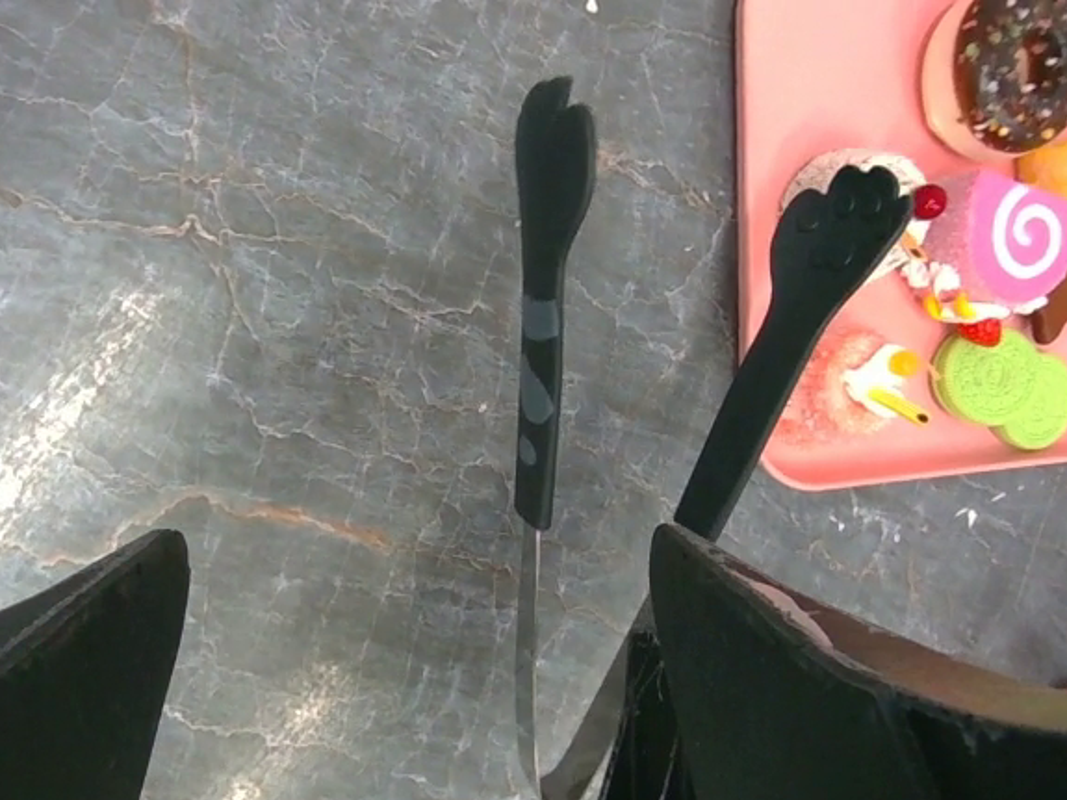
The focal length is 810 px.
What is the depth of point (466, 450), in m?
0.31
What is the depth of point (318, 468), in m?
0.30
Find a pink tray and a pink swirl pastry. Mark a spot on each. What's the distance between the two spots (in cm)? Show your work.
Pink tray: pixel (830, 51), depth ≈ 32.2 cm
Pink swirl pastry: pixel (1004, 231), depth ≈ 31.2 cm
Offset in the image plane ≈ 9.9 cm
Depth offset = 32.2 - 31.2 = 1.0 cm
Straight-line distance = √(offset in the image plane² + depth offset²) = √(9.9² + 1.0²) = 10.0 cm
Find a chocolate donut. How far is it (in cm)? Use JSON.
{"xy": [1027, 60], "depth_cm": 31.5}
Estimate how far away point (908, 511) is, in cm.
36.2
